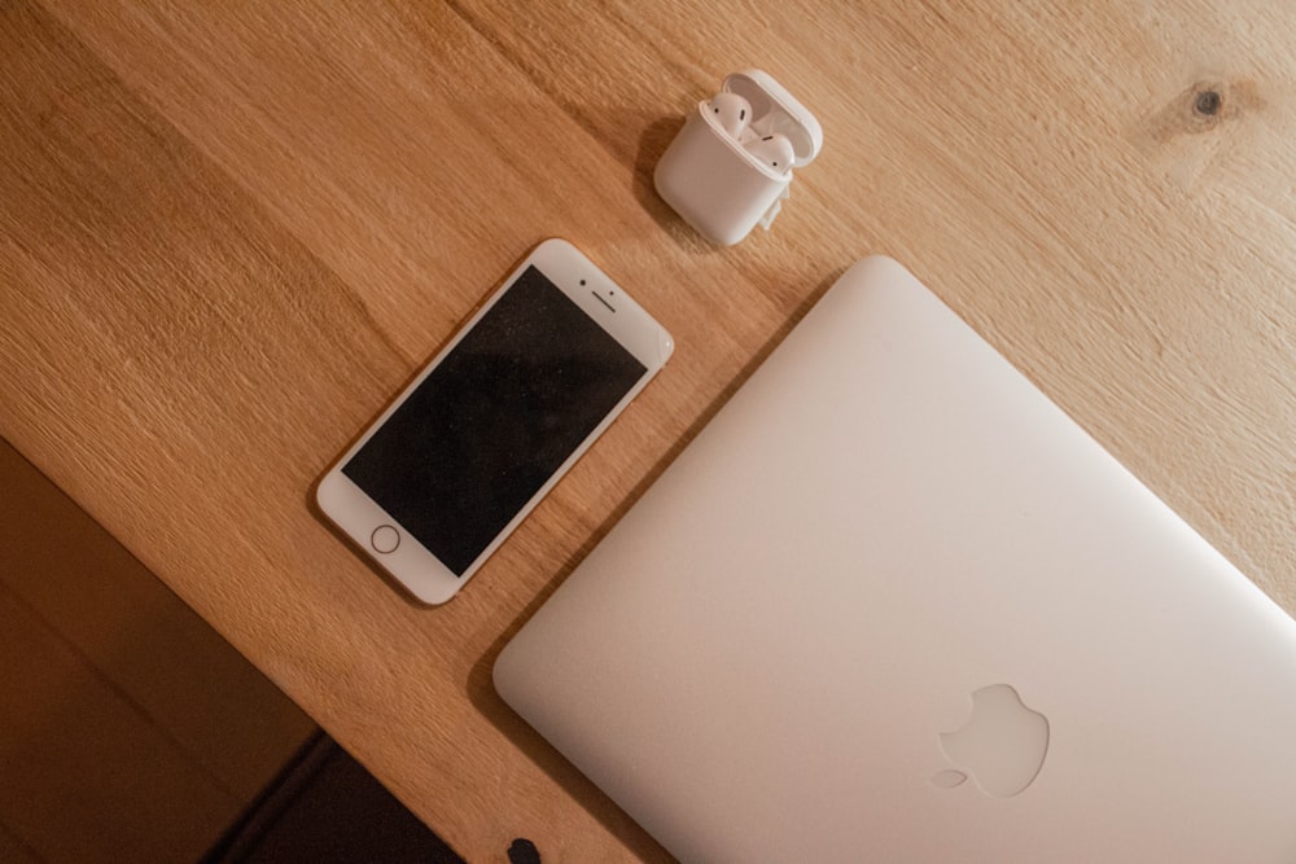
Along the camera's viewing axis, the apple logo seen at 995,744 is 475 millimetres out.
The camera sees the white smartphone seen at 494,421 at a depth of 499 millimetres.
The photo places the airpods case seen at 731,165 at a depth of 482 millimetres.
The distance from the camera to the open charging case lid seen at 778,113 is 489 millimetres.
The straight-line distance between the white smartphone seen at 494,421 and the airpods case seen at 731,165 is 132 millimetres.
The distance from the camera to pixel 498,113 comes out to 508 millimetres.
Along the camera's viewing axis, pixel 1234,272 is 529 millimetres out.
Between pixel 498,113 and pixel 281,640, the distance is 221 millimetres.
